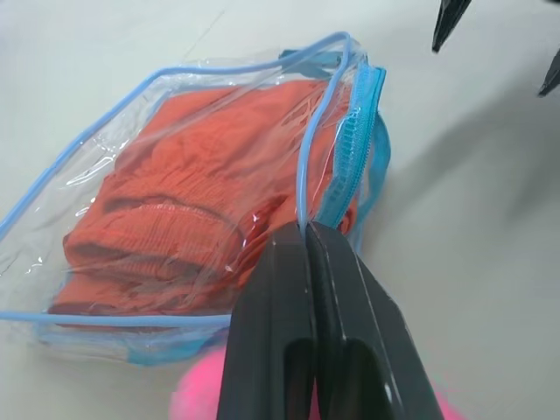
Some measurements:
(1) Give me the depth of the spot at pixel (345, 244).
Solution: 7.6cm
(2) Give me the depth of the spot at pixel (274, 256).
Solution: 6.9cm
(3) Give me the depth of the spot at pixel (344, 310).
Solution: 6.0cm
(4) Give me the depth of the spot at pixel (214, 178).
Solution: 16.2cm
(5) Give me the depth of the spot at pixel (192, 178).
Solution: 15.9cm
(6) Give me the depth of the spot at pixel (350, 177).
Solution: 10.7cm
